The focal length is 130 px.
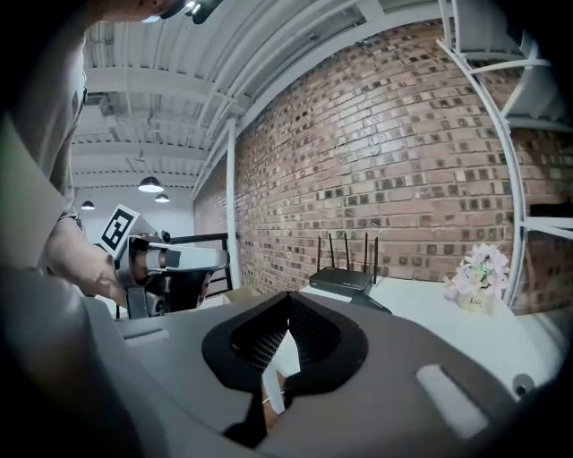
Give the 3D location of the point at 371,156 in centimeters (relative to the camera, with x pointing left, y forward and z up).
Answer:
(-41.7, 57.1, 34.8)

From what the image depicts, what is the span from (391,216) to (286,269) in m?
0.830

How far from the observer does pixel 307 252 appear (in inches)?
35.29

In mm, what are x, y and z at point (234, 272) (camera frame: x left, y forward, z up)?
(637, 1498, -559)

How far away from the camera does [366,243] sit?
56.2 centimetres

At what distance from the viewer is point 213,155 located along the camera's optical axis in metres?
2.279

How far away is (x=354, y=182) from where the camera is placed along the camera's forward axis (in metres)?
0.647

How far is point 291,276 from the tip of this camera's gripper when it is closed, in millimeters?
981

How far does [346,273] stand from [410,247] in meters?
0.311

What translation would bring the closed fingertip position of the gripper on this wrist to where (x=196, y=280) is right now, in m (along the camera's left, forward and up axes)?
(0.108, 0.038, -0.016)

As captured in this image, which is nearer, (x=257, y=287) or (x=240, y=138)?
(x=257, y=287)

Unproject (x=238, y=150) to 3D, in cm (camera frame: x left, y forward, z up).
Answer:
(67.2, 165.5, 102.6)

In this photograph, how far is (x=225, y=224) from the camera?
207.4 centimetres

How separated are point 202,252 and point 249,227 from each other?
1368 millimetres

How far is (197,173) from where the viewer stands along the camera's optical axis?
3818 millimetres

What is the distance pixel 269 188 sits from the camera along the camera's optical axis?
118.1cm

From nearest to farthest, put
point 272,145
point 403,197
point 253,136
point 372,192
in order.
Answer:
point 403,197 < point 372,192 < point 272,145 < point 253,136

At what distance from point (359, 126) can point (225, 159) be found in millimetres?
2156

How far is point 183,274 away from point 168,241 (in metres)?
0.090

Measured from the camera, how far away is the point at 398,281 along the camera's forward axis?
0.484 meters

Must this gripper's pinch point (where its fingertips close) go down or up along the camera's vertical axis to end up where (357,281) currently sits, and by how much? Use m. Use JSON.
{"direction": "down", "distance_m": 0.167}

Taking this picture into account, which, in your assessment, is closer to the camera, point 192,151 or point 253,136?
point 253,136

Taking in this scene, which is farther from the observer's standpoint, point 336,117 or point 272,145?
point 272,145

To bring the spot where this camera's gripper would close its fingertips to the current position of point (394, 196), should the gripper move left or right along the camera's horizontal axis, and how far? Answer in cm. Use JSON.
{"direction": "right", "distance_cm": 49.0}

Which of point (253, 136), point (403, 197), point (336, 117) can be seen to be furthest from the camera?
point (253, 136)

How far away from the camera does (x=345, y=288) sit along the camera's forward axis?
45.3 cm

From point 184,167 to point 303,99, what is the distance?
413.4 centimetres
